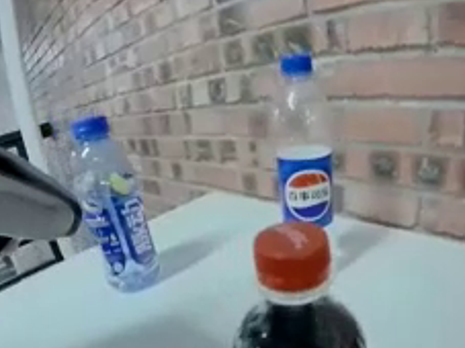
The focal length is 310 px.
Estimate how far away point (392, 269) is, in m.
0.35
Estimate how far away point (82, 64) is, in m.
0.96
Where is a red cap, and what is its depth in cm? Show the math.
Location: (293, 258)
Opposite edges: (255, 256), (328, 256)
Size in pixels = 328 - 255 = 73 px
Actual size ~ 2.7 cm
Distance = focal length * actual size / size in pixels = 310 * 2.7 / 73 = 11.5 cm
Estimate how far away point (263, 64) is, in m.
0.48
